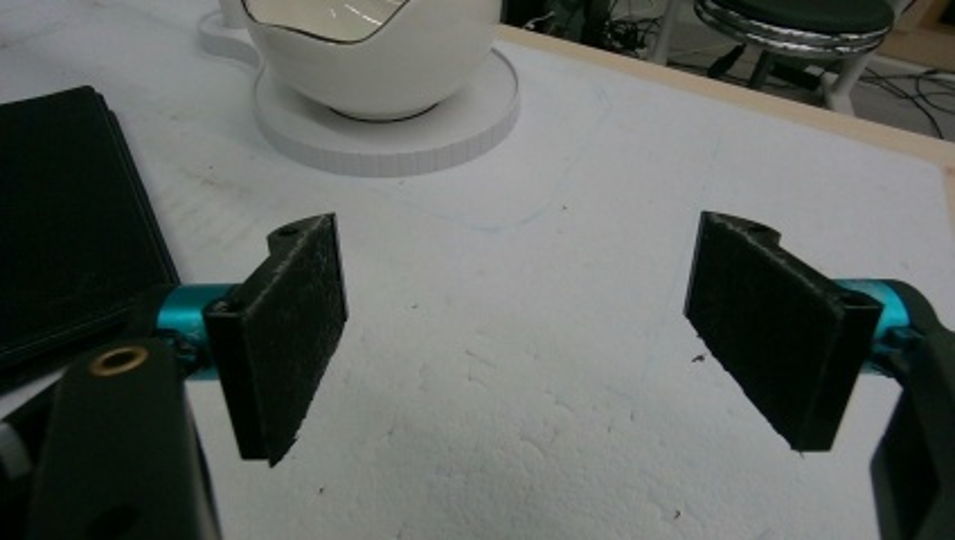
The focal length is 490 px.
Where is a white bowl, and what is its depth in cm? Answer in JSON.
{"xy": [377, 57], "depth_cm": 22.4}
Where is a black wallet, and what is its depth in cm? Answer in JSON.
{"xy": [84, 253], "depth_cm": 19.9}
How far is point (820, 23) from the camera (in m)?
0.777
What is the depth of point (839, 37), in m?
0.779
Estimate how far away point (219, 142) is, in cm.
28.1
